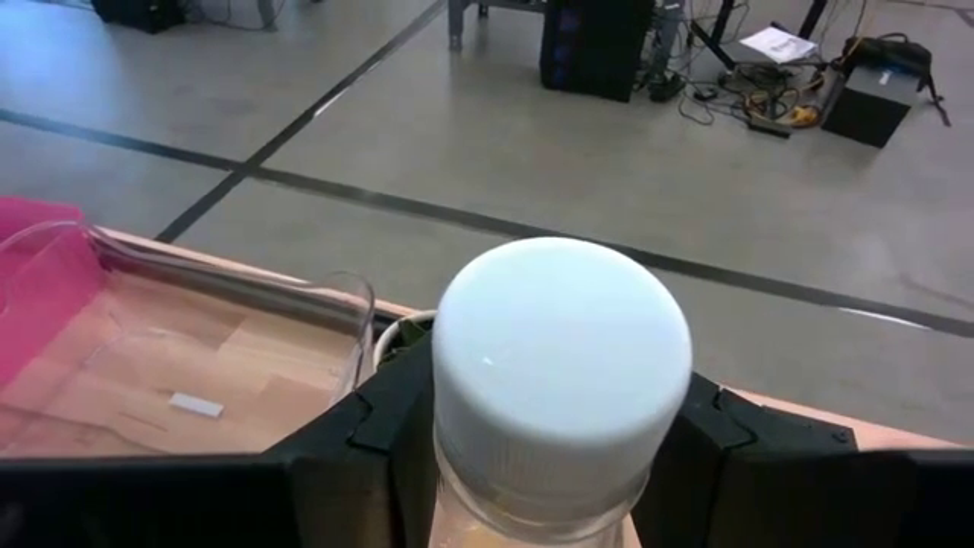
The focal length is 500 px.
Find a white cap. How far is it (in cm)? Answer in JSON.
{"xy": [563, 334], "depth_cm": 5.4}
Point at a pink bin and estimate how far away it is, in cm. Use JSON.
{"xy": [52, 274], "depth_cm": 37.6}
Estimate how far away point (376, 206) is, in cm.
190.5
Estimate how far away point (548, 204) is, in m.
1.944
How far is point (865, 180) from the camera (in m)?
2.172
